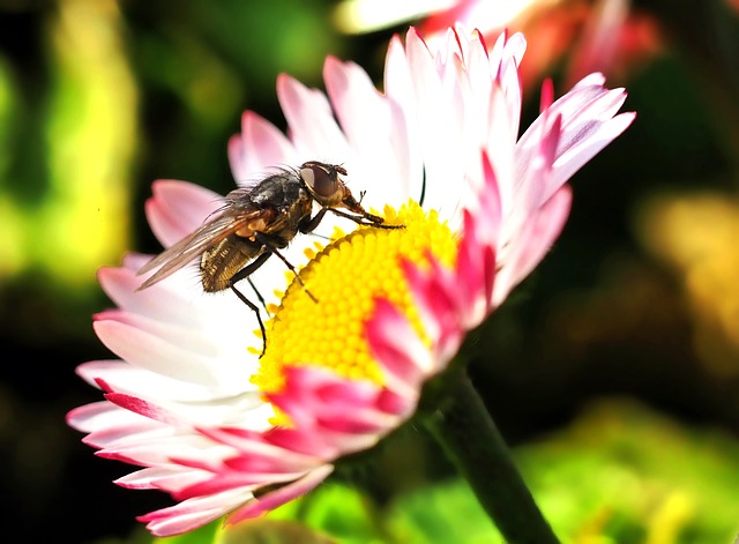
the depth at the fly? Roughly is fine. -> 7 cm
depth from camera for the daisy flower at (350, 277)
Roughly is fine. -> 6 cm
